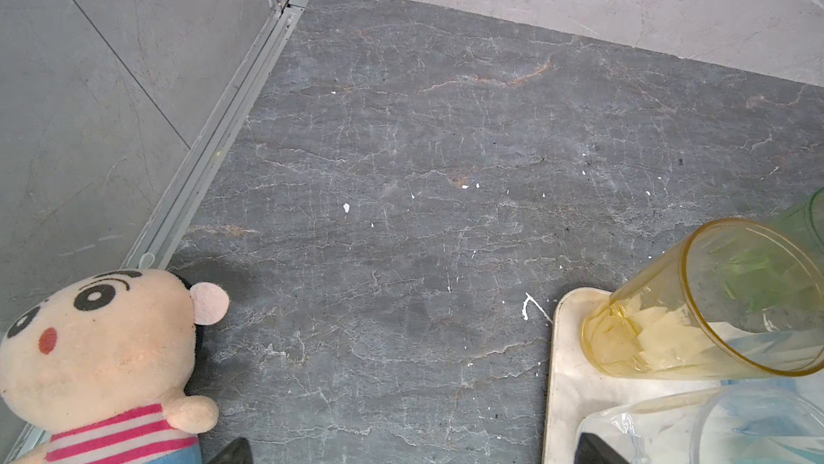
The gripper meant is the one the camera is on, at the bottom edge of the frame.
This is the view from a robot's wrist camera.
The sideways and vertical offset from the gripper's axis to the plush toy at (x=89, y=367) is 20.1 cm to the left and 5.5 cm down.
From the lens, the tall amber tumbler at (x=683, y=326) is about 18.3 cm away.
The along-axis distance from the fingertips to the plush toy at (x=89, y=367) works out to 9.7 cm.
